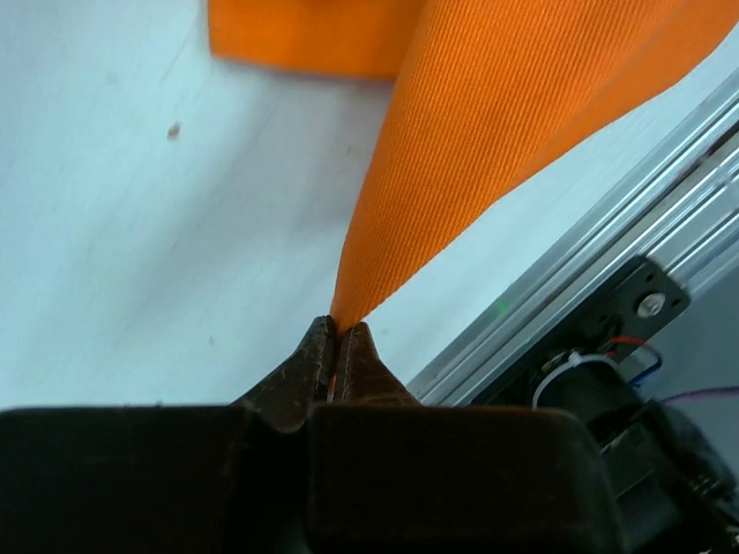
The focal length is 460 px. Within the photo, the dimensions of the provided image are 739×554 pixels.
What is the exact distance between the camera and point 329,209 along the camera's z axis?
23.6 cm

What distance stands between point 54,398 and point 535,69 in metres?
0.304

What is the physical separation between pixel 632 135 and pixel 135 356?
306 millimetres

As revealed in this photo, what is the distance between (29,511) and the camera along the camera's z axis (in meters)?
0.030

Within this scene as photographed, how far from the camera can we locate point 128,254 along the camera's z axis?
22.8 centimetres

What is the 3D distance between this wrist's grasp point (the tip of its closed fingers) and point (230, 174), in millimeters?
110

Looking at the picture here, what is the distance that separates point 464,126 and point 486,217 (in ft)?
0.407

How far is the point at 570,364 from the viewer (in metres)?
0.313

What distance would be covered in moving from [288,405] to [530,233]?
0.743ft

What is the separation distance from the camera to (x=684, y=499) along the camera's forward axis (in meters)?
0.210

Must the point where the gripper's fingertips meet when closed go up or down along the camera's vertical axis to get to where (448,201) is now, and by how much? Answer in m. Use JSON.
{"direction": "up", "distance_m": 0.041}

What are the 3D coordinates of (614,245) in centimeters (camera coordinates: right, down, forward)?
(16.4, -2.3, 29.0)

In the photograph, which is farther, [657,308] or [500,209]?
[657,308]

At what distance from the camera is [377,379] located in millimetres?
94

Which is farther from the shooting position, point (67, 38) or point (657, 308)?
point (657, 308)

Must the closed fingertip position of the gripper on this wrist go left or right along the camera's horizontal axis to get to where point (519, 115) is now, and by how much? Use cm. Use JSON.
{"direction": "right", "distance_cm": 5.5}

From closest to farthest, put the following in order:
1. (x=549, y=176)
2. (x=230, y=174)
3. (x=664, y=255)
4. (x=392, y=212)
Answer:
(x=392, y=212)
(x=230, y=174)
(x=549, y=176)
(x=664, y=255)

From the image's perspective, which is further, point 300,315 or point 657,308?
point 657,308

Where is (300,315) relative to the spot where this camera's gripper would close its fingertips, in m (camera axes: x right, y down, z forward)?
(-0.030, 0.004, 0.121)

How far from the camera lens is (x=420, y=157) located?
138mm

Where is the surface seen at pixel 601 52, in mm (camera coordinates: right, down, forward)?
(77, -73, 144)

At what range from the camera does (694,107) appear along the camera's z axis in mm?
243

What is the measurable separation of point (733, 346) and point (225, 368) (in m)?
0.406

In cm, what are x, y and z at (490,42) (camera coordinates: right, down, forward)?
(4.0, -7.4, 13.9)

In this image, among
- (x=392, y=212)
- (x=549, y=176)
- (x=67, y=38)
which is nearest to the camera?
(x=392, y=212)

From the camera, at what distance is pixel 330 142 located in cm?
21.6

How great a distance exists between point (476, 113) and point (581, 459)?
0.128m
